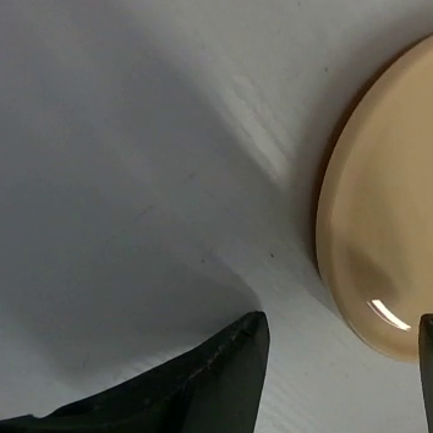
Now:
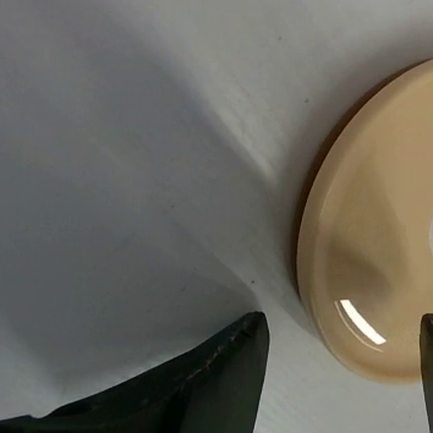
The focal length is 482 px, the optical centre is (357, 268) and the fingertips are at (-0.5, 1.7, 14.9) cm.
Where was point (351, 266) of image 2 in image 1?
[370, 243]
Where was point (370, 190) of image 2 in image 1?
[388, 163]
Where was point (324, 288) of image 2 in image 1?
[344, 266]
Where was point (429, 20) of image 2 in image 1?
out of view
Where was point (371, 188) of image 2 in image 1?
[390, 162]
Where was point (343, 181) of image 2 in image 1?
[361, 154]
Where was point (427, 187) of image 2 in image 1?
out of view
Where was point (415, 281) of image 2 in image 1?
out of view
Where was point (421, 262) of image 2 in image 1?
out of view
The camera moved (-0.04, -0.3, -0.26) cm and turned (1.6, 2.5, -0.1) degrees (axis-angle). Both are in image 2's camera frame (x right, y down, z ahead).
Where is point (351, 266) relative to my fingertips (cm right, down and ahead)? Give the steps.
Match in image 1: (370, 243)
Lens distortion: small
With the camera's turn undone = (370, 243) rotated by (-1.6, -2.5, 0.1) degrees = (349, 256)
Shift in y = 256 - 266 = -10 px
Pixels from centre = 256 - 268 = -12 px
Depth = (focal length * move down - pixels from centre * move ahead) / shift = (482 * (-0.3) - (-12) * (-0.26)) / (-10) = (-144.6 - 3.12) / (-10) = -147.72 / (-10) = 14.8 cm
Right of the camera = (x - centre x) * depth / focal length = (351 - 357) * 14.8 / 482 = -0.2 cm
Down from the camera = (y - centre y) * depth / focal length = (266 - 268) * 14.8 / 482 = -0.1 cm
Offset = (right, down, depth) - fingertips = (-0.2, -0.1, 14.8) - (-0.5, 1.7, 14.9) = (0.3, -1.8, -0.1) cm
Between the fingers? maybe
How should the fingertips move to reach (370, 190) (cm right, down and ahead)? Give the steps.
Match in image 1: (388, 163)
Lens distortion: small
With the camera's turn undone = (388, 163) rotated by (-1.6, -2.5, 0.1) degrees = (367, 177)
Shift in y = 177 - 190 = -13 px
Pixels from centre = 177 - 268 = -91 px
Depth = (focal length * move down - pixels from centre * move ahead) / shift = (482 * (-0.3) - (-91) * (-0.26)) / (-13) = (-144.6 - 23.66) / (-13) = -168.26 / (-13) = 12.9 cm
Right of the camera = (x - centre x) * depth / focal length = (370 - 357) * 12.9 / 482 = 0.3 cm
Down from the camera = (y - centre y) * depth / focal length = (190 - 268) * 12.9 / 482 = -2.1 cm
Offset = (right, down, depth) - fingertips = (0.3, -2.1, 12.9) - (-0.5, 1.7, 14.9) = (0.8, -3.8, -2.0) cm
Between the fingers? no
